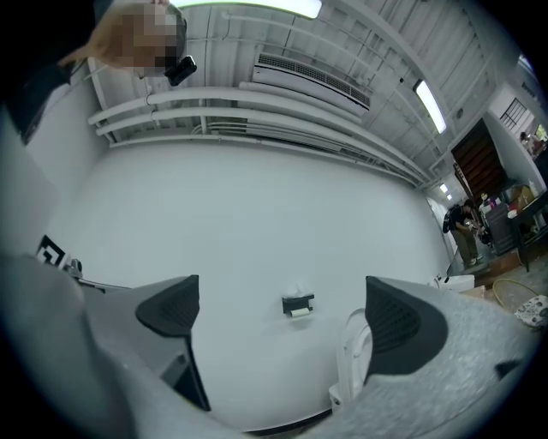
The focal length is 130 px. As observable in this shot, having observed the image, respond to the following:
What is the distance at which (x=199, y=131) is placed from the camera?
114.0cm

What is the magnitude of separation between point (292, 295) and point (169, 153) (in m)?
1.661

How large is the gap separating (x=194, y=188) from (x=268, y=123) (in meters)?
0.988

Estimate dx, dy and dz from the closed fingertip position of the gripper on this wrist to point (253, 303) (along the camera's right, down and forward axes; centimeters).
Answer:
(-10.9, 44.8, 54.2)

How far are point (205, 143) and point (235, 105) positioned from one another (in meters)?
0.600

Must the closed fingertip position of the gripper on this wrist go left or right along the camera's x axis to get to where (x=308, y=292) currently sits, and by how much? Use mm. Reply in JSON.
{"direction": "right", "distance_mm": 207}

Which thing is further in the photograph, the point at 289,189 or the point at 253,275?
the point at 289,189

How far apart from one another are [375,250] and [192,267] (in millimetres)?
1512

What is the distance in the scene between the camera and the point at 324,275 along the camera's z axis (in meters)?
0.822

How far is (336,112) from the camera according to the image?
3.522 ft

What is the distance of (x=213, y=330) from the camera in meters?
0.529

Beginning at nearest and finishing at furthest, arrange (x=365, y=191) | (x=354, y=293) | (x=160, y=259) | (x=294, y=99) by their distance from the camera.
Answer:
1. (x=160, y=259)
2. (x=354, y=293)
3. (x=294, y=99)
4. (x=365, y=191)

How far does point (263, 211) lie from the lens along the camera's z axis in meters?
0.957

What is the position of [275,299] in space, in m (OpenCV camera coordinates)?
(0.011, 0.493, 0.685)

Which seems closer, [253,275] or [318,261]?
[253,275]

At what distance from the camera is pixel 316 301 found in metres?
0.725

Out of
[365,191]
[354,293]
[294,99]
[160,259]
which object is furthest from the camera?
[365,191]

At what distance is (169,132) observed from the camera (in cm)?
125.3

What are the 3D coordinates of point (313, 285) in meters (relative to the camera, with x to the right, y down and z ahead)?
(0.268, 0.462, 0.772)

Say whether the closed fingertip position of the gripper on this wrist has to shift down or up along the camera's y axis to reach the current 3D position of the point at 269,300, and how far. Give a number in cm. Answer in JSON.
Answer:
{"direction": "down", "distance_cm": 44.0}

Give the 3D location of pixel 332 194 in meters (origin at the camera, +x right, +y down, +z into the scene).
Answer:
(0.606, -0.224, 1.239)

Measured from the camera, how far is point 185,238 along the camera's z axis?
73.1cm

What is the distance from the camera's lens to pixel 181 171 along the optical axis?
0.968m

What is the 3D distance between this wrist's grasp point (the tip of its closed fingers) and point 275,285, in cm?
72.1

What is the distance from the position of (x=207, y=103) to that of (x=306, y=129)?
1.143 m

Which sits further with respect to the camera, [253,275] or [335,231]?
[335,231]

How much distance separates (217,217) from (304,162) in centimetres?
109.9
